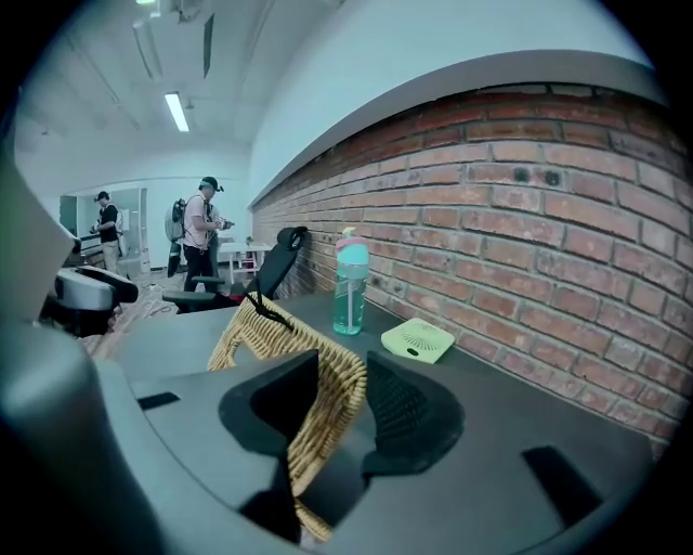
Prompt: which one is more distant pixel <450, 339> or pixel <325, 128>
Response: pixel <325, 128>

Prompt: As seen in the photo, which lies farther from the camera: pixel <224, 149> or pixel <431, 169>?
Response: pixel <224, 149>

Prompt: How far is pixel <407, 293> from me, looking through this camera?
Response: 504 millimeters

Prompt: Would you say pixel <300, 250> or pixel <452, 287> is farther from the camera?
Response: pixel <300, 250>

